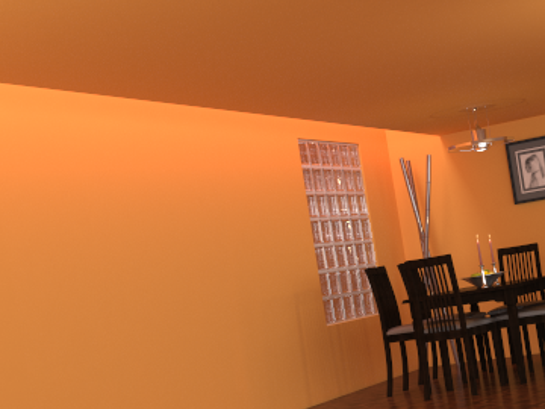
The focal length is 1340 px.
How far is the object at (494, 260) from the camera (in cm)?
857.9
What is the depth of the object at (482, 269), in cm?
805.7
